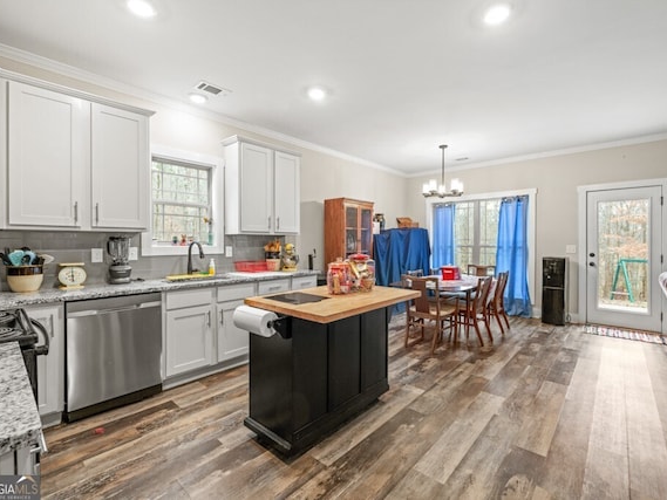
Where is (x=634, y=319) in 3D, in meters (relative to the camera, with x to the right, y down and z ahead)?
(4.25, 0.97, 4.79)

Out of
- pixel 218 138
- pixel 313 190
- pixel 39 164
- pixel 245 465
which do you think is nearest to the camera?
pixel 245 465

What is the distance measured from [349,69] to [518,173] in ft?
13.5

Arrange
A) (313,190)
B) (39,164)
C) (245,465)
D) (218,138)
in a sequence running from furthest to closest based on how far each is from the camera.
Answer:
(313,190) → (218,138) → (39,164) → (245,465)

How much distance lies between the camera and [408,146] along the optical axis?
5.22 meters

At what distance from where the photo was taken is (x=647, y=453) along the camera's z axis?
2071mm

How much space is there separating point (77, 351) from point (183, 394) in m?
0.87

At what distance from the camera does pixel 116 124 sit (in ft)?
9.59

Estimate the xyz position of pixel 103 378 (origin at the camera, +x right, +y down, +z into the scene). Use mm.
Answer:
(-1716, 964, 2619)

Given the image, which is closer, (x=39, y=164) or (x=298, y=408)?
(x=298, y=408)

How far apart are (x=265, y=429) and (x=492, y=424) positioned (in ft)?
5.18

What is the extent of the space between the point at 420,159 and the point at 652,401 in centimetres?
443

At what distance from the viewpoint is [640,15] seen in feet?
7.24

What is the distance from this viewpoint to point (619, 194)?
486cm

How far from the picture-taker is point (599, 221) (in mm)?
5039

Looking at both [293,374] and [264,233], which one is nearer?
[293,374]

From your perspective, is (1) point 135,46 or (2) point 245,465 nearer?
(2) point 245,465

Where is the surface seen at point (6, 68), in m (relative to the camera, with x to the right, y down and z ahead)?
(-2.50, -1.39, 2.69)

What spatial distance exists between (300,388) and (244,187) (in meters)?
2.49

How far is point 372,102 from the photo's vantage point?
3.62m

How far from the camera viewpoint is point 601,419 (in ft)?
8.09

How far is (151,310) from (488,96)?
370cm

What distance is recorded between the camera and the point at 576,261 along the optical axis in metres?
5.23
